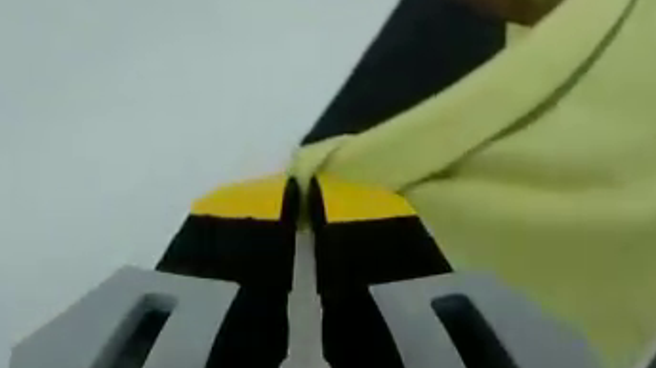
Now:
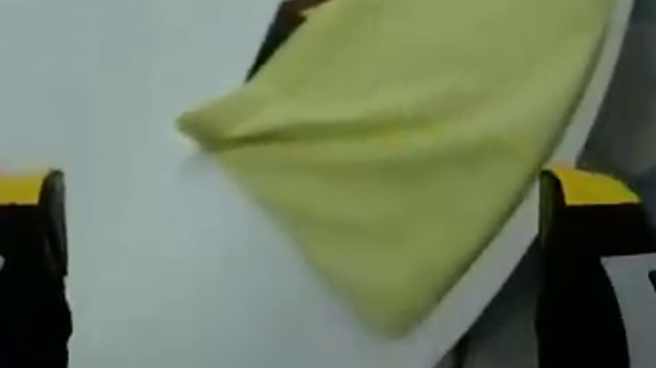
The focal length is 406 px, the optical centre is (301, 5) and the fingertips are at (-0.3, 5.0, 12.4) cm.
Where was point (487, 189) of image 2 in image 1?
[650, 288]
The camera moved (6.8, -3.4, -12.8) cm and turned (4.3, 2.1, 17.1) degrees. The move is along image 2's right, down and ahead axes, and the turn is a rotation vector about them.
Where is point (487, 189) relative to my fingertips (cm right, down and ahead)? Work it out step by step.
In image 1: (650, 288)
Lens distortion: too large to triangulate
Estimated depth: about 22.4 cm
Right of the camera: about 12.1 cm
Down from the camera: about 12.0 cm
Offset = (right, down, depth) - fingertips = (12.1, 12.0, 22.4) - (-0.3, 5.0, 12.4) = (12.4, 7.0, 10.0) cm
Between the fingers? no
